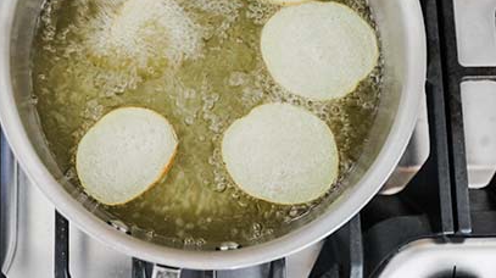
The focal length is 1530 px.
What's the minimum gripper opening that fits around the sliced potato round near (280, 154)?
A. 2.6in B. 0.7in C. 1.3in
A
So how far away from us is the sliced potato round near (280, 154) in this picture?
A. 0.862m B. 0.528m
A
